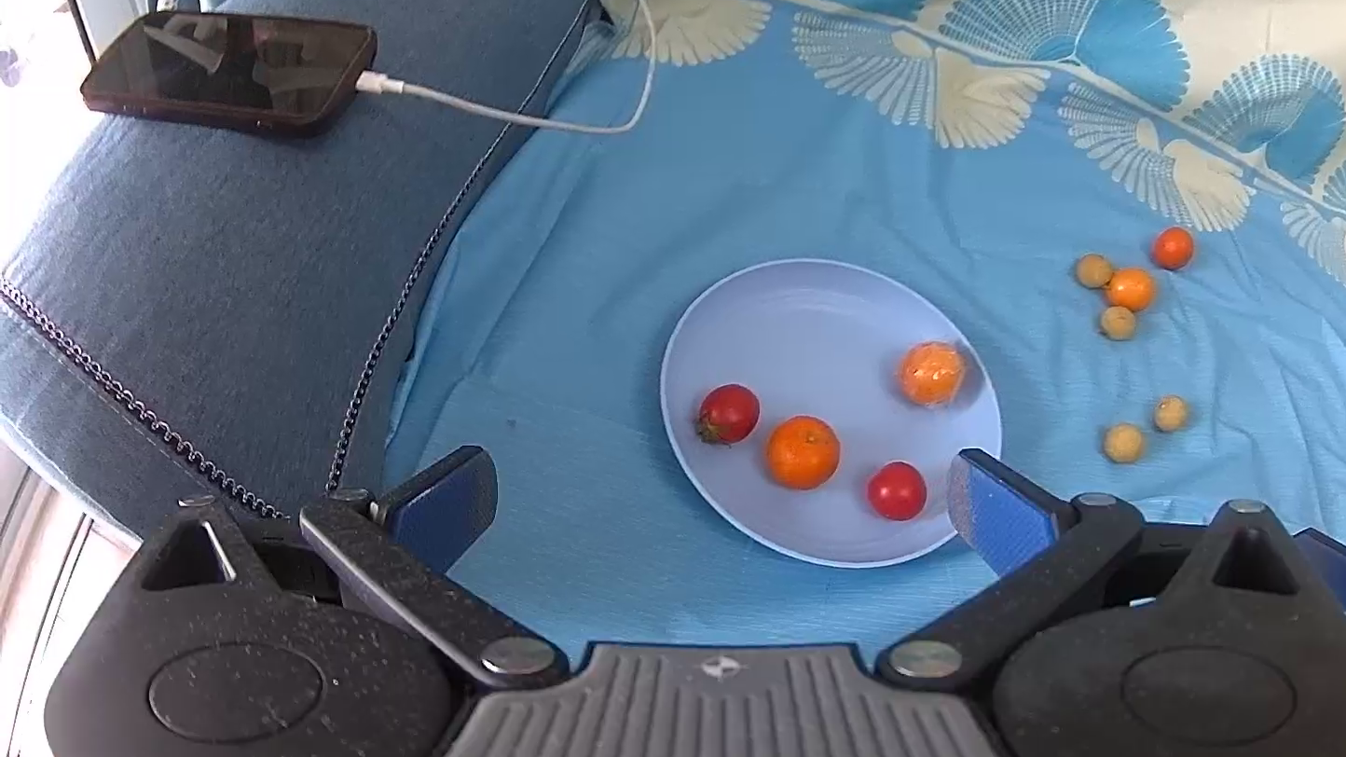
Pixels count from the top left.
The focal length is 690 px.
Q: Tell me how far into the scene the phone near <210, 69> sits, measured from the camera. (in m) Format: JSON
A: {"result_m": 0.244}
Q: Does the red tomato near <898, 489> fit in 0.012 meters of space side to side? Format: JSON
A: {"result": false}
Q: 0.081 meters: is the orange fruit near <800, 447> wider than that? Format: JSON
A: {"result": false}
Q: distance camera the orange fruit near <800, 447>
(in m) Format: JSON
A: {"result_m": 0.334}
